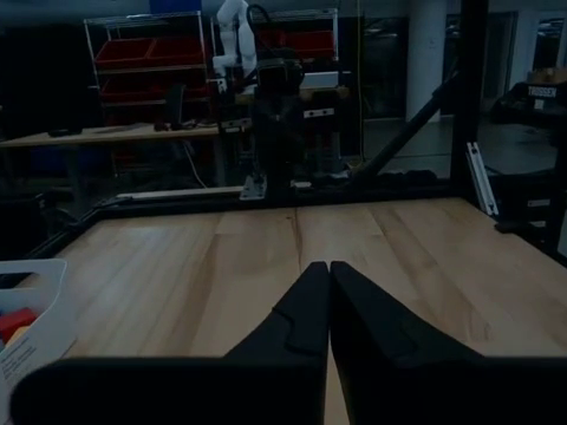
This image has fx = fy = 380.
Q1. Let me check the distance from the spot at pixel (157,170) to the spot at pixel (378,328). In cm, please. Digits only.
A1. 394.4

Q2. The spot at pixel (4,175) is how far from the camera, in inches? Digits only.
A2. 125.6

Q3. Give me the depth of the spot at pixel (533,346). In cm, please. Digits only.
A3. 34.2

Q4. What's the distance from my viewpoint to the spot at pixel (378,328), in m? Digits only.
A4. 0.066

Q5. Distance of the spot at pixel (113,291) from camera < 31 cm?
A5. no

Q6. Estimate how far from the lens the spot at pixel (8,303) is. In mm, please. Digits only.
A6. 419

